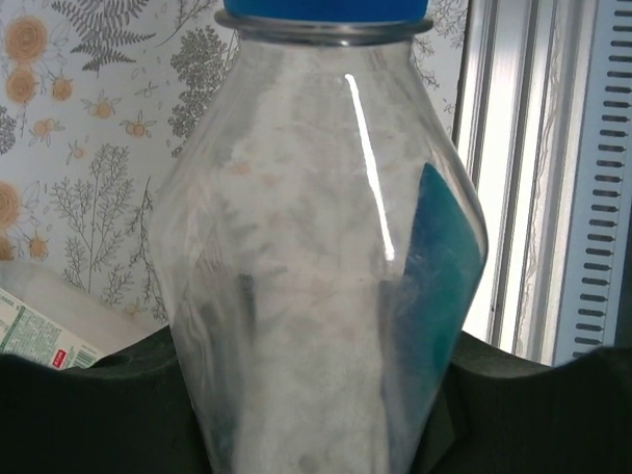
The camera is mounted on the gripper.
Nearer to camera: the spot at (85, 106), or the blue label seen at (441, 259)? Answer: the blue label seen at (441, 259)
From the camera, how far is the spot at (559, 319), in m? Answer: 0.305 m
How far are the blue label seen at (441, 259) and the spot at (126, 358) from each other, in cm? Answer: 6.2 cm
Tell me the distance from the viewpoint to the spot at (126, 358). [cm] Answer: 7.9 cm
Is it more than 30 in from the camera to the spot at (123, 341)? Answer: no
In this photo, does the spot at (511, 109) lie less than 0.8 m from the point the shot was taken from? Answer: yes
